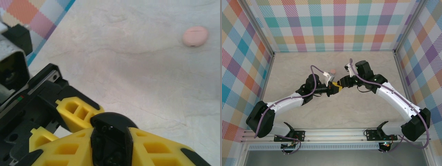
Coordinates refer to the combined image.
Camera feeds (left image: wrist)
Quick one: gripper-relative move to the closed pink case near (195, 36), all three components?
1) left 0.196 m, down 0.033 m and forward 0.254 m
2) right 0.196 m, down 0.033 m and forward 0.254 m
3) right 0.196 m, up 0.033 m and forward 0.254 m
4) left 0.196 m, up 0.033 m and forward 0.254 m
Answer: 3)
